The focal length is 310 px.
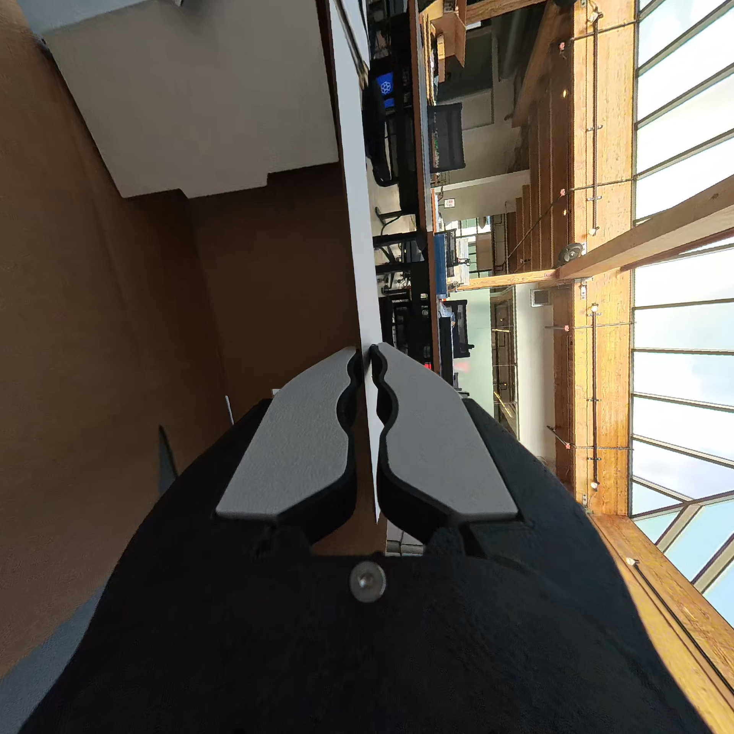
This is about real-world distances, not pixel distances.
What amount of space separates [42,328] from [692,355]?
710.5 cm

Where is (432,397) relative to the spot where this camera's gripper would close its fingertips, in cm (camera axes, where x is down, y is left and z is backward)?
(1.7, -2.0, 4.8)

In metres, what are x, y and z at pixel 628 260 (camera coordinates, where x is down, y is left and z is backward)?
(-1.425, -3.484, -4.106)

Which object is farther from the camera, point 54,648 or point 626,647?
point 54,648

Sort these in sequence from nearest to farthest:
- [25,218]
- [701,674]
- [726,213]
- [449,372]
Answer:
[25,218] < [449,372] < [726,213] < [701,674]

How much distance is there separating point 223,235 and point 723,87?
23.531ft

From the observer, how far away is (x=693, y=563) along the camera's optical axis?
468.1 cm

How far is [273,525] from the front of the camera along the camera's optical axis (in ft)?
0.20

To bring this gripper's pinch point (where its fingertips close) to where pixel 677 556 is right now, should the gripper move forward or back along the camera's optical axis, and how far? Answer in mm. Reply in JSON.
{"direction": "forward", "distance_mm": 4802}

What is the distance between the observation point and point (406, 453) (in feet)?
0.25

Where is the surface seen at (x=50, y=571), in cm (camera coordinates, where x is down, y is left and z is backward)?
(7.1, 11.0, -10.7)

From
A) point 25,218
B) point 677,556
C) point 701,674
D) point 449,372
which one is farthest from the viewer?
point 677,556

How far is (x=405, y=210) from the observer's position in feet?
5.58

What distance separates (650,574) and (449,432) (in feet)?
22.62

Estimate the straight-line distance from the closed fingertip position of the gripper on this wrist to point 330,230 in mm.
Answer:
60

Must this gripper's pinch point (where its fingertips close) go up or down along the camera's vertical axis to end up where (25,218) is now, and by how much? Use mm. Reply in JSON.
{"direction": "up", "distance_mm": 42}

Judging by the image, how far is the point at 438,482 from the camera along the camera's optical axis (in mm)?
70

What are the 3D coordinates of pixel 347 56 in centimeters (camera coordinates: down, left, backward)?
(-11.7, 0.7, -11.6)

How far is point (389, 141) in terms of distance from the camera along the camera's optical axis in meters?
2.09

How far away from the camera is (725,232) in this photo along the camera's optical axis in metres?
3.30

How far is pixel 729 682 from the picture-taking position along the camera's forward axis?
3182 mm

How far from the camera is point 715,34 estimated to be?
4.10 m

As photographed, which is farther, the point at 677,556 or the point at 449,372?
the point at 677,556

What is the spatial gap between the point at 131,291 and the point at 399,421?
13.5cm

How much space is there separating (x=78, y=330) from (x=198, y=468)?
0.300 feet

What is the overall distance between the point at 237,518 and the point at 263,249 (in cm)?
13.8

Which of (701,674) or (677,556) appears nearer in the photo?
(701,674)
